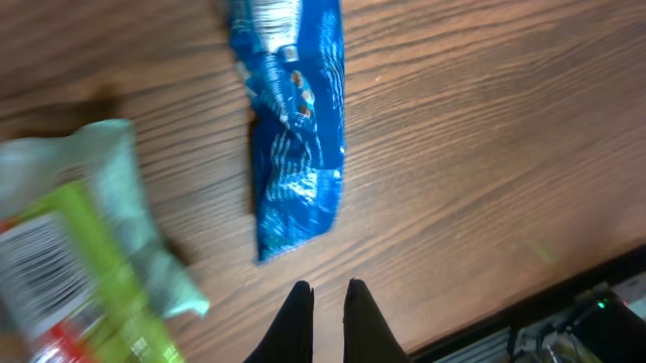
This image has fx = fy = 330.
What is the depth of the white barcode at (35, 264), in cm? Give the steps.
Actual size: about 3.9 cm
Endpoints: (16, 227), (63, 318)
Size in the image = sqrt((63 - 16)^2 + (318 - 227)^2) = 102 px
Depth = focal length * actual size / size in the image = 330 * 3.9 / 102 = 12.6 cm
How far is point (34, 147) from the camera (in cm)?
14.4
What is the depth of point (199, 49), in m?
0.154
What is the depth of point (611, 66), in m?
0.234
